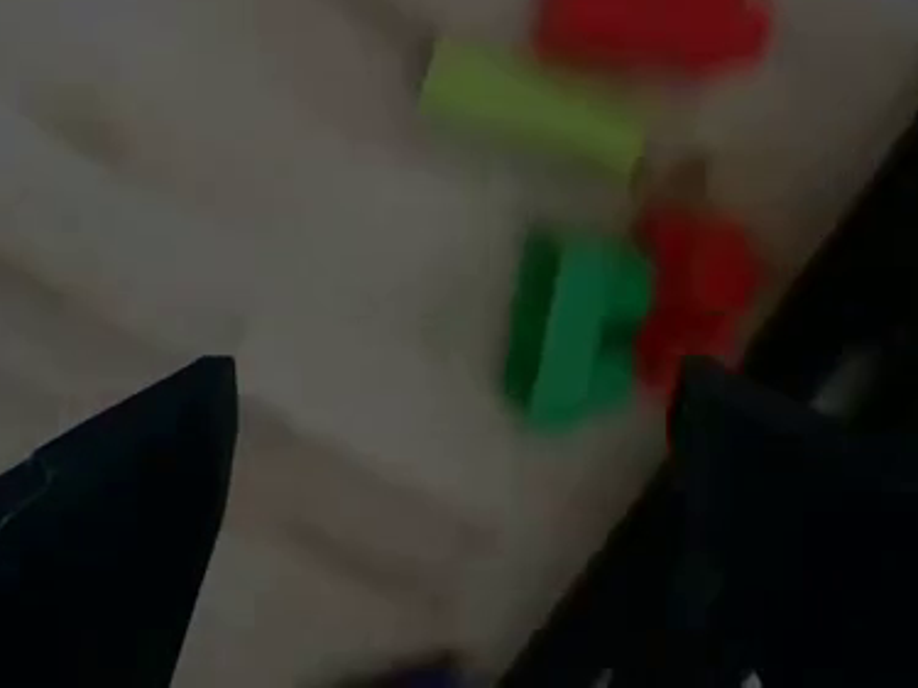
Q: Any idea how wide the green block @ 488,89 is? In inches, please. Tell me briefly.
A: The real width of the green block @ 488,89 is roughly 1.0 in.
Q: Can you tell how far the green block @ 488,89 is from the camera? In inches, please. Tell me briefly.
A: From where the picture was taken, the green block @ 488,89 is about 9.7 in away.
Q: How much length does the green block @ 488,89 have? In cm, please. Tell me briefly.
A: End to end, the green block @ 488,89 spans about 7.3 cm.
